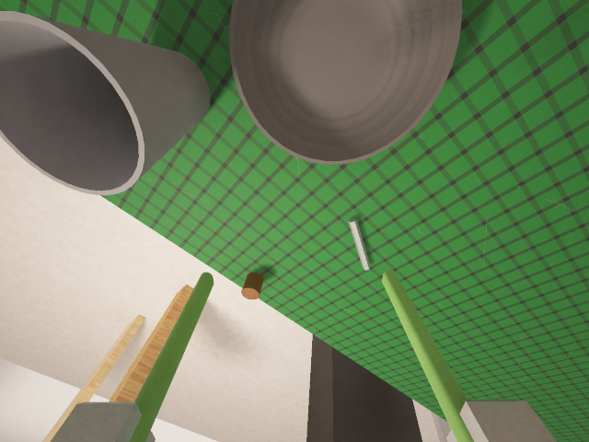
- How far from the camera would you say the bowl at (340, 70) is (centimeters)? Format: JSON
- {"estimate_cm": 18}
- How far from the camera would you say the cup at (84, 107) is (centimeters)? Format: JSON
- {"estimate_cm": 16}
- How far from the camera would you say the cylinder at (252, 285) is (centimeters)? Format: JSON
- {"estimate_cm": 31}
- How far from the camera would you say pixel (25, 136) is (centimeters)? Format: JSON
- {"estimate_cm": 13}
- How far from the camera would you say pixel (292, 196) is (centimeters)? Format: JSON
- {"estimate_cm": 25}
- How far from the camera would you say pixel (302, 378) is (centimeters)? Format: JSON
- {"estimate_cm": 220}
